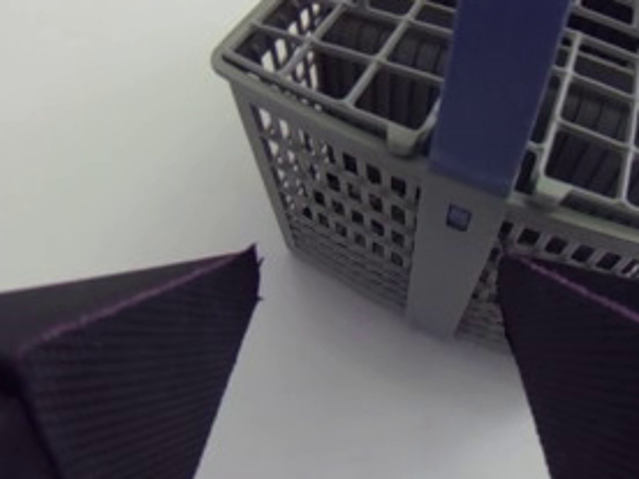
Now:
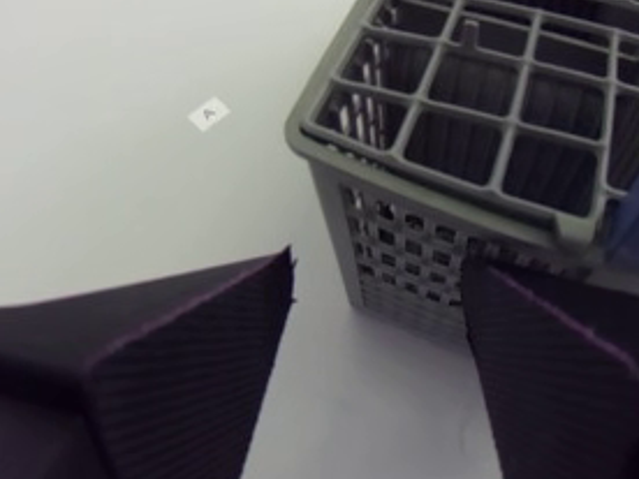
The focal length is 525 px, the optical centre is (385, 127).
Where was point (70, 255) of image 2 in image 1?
hidden
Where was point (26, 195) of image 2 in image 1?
[167, 221]
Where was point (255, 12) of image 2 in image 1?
hidden
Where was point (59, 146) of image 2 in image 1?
[208, 172]
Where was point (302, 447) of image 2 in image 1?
out of view
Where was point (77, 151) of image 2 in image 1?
[232, 182]
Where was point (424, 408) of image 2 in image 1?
hidden
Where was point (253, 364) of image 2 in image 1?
on the gripper
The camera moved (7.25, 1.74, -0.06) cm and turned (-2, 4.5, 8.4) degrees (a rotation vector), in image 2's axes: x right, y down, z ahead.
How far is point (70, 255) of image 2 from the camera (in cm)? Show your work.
Match in image 1: hidden, so can't triangulate
Estimated depth: about 20.9 cm
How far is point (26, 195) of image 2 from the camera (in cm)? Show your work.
Match in image 1: (167, 221)
Lens distortion: too large to triangulate
Estimated depth: about 22.7 cm
